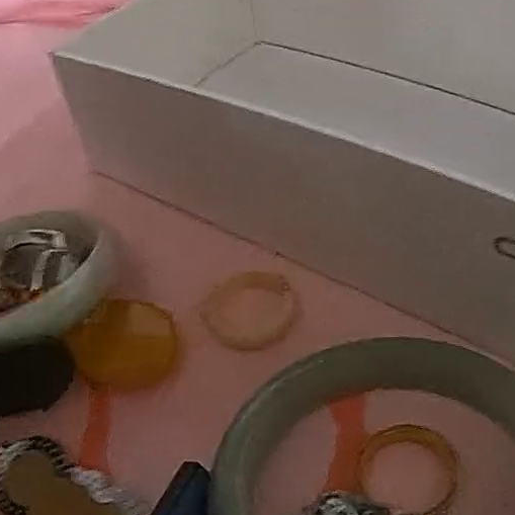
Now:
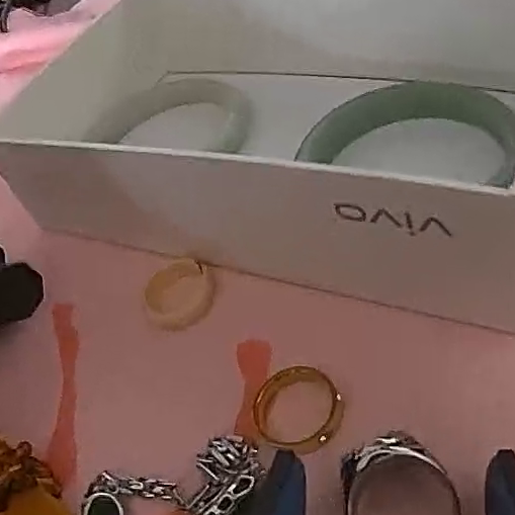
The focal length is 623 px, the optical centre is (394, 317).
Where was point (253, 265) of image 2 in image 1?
[348, 293]
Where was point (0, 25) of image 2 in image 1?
out of view
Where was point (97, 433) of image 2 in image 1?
[140, 464]
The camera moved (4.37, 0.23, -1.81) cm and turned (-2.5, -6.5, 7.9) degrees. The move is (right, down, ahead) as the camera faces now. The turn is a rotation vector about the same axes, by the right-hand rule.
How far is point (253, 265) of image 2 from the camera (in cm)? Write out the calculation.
In image 1: (348, 293)
Lens distortion: small
Without the rotation = (348, 293) rotated by (2.5, 6.5, -7.9) degrees = (414, 268)
Parallax in x = 414 - 253 = 161 px
Pixels from centre = 414 - 394 = 20 px
Depth = (focal length * move right - pixels from centre * move ahead) / parallax = (623 * 4.37 - 20 * (-1.81)) / 161 = (2722.51 - (-36.2)) / 161 = 2758.71 / 161 = 17.1 cm
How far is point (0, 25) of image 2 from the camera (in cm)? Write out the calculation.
In image 1: out of view, so can't triangulate
Depth by eye ≈ 34.7 cm
